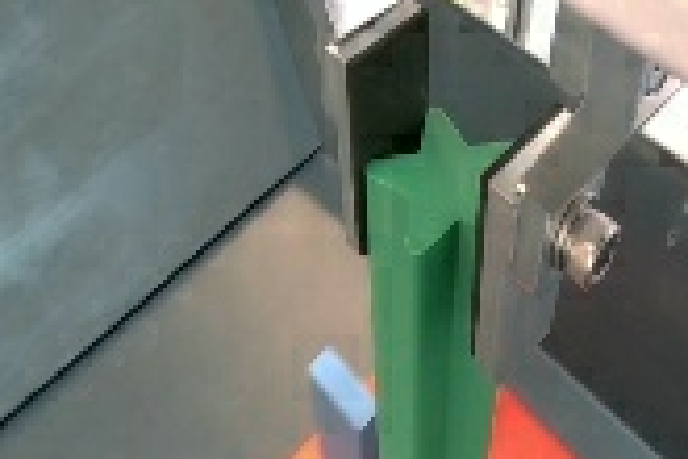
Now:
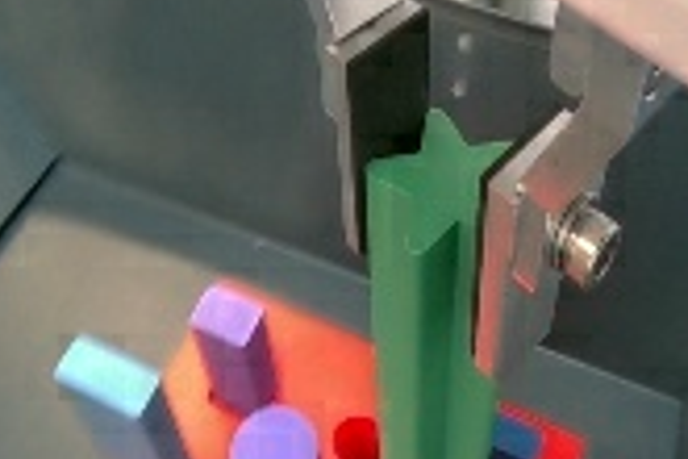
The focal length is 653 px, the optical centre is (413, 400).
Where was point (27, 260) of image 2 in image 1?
[281, 226]
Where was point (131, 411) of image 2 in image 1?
[355, 425]
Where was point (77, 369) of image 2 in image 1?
[322, 373]
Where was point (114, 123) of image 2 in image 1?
hidden
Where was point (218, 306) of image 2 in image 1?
hidden
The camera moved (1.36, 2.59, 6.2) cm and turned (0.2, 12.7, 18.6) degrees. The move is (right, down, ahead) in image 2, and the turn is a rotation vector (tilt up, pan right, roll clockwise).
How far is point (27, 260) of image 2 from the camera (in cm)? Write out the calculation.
Match in image 1: (281, 226)
Lens distortion: small, but non-square pixels can throw off triangulation
Depth by eye ≈ 47.1 cm
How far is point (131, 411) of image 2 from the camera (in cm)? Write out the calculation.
Match in image 1: (355, 425)
Lens distortion: small
With the camera's turn undone = (355, 425) rotated by (-0.2, -12.7, -18.6) degrees = (218, 470)
Shift in x = 218 − 131 = 87 px
Pixels from centre = 218 − 413 = -195 px
Depth = (focal length × move right − pixels from centre × move ahead) ÷ shift = (653 × 1.36 − (-195) × 6.2) ÷ 87 = (888.08 − (-1209)) ÷ 87 = 2097.08 ÷ 87 = 24.1 cm
